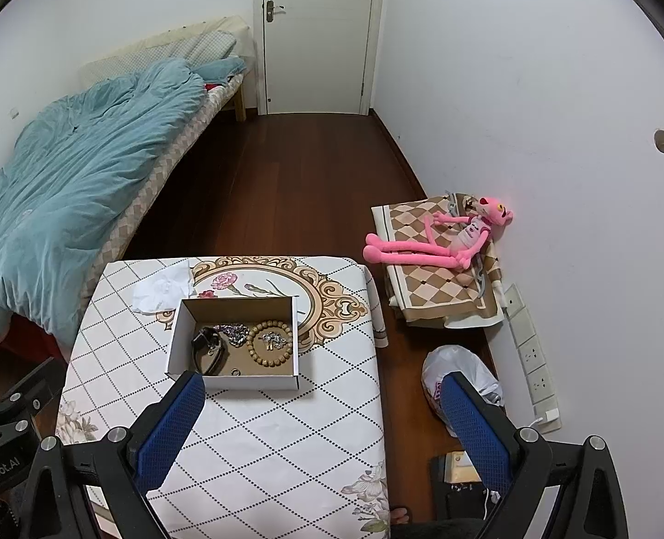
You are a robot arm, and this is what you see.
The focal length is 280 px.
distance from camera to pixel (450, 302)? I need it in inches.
30.5 inches.
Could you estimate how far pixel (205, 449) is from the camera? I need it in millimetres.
311 millimetres.
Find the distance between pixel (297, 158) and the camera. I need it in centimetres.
165.9 centimetres.
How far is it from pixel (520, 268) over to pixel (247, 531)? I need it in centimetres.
87.7 centimetres.
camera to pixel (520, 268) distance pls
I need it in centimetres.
69.8 centimetres.
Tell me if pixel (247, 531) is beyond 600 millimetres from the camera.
No.
